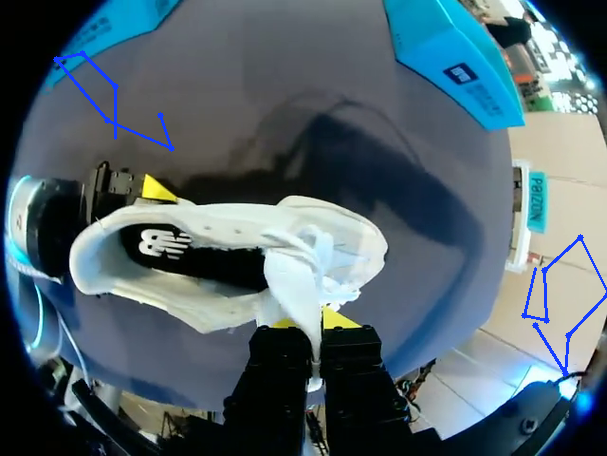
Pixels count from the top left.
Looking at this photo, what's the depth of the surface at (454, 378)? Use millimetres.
1346 millimeters.
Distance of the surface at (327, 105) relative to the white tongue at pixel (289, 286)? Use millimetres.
213 millimeters.
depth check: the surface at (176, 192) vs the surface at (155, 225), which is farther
The surface at (176, 192).
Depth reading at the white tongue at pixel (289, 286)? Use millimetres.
108 millimeters.
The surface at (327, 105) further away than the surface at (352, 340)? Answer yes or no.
Yes.
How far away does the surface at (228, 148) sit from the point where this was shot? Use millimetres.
181 millimeters.
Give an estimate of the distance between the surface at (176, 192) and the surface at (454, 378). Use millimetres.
2595 millimeters.
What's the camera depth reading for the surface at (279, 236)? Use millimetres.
114 millimeters.
